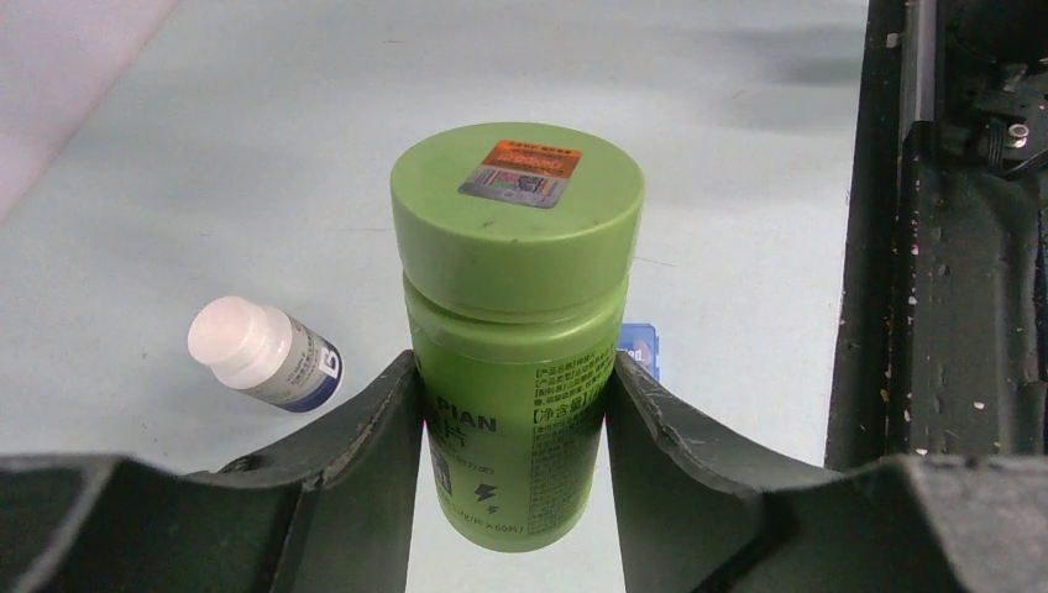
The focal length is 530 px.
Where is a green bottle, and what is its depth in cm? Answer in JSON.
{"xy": [518, 194], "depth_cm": 9.5}
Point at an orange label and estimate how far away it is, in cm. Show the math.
Location: (551, 161)
Opposite edges: (490, 152), (576, 165)
Span in the image = √((576 - 490)² + (165 - 152)²) = 87 px
Actual span ≈ 1.8 cm
Distance = focal length · actual span / span in the image = 530 · 1.8 / 87 = 11.0 cm
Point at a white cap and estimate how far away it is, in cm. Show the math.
Location: (230, 324)
Opposite edges: (213, 367), (246, 300)
Span in the image = √((246 - 213)² + (367 - 300)²) = 75 px
Actual span ≈ 3.8 cm
Distance = focal length · actual span / span in the image = 530 · 3.8 / 75 = 26.9 cm
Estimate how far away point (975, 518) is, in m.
0.032
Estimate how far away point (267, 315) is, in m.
0.293
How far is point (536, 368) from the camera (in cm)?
10.4
